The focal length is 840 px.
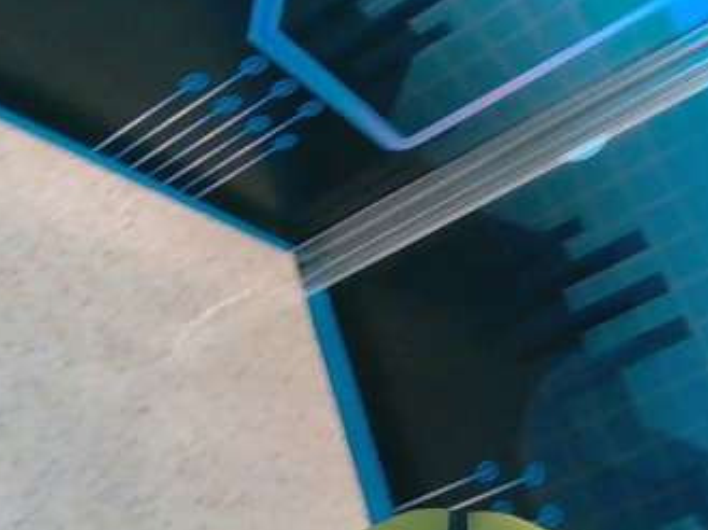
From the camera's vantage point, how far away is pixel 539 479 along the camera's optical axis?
0.713 meters

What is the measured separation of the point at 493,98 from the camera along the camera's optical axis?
0.722 meters

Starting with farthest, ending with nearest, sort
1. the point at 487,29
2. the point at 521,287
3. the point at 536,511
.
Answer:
the point at 521,287 > the point at 536,511 > the point at 487,29

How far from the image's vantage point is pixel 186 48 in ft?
1.889

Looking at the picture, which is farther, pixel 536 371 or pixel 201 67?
pixel 536 371

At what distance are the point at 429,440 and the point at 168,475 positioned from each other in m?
0.310

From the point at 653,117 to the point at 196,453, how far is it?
1.595ft

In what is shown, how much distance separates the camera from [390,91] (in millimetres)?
679

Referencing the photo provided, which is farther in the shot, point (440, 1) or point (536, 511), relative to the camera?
point (536, 511)

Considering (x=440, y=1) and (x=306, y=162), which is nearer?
(x=440, y=1)

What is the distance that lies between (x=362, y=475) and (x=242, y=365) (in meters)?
0.172

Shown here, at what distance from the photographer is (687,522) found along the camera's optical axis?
2.106 ft

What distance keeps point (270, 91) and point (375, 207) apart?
21.6 centimetres

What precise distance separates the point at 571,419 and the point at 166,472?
35.4 cm

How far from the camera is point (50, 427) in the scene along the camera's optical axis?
1.526ft

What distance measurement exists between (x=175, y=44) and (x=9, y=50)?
100 mm

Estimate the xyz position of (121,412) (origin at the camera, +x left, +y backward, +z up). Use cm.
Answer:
(13.6, -51.6, -8.7)

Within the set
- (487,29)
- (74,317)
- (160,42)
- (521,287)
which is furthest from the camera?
(521,287)

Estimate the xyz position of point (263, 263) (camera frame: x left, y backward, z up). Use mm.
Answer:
(79, -762, 1)

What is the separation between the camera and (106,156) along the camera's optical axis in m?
0.650

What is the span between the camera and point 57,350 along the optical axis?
19.53 inches

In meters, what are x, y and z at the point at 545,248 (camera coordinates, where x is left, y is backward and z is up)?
(-0.177, -0.761, 0.015)

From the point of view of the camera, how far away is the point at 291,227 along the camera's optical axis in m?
0.820
